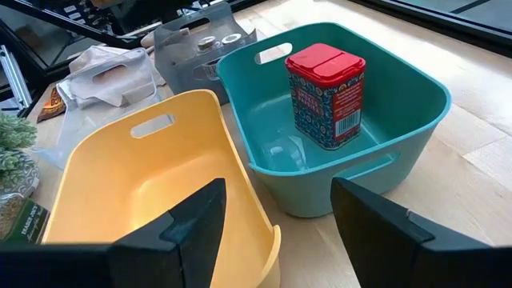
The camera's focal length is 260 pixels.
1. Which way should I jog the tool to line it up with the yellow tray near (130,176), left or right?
left
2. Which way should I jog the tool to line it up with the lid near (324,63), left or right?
right
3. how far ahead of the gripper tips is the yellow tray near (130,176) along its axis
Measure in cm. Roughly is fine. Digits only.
16
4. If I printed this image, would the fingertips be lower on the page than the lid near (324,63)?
yes
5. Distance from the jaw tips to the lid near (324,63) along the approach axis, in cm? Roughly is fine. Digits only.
14
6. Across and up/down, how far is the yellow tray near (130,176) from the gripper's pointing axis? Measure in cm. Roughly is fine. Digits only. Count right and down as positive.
[-15, 8]
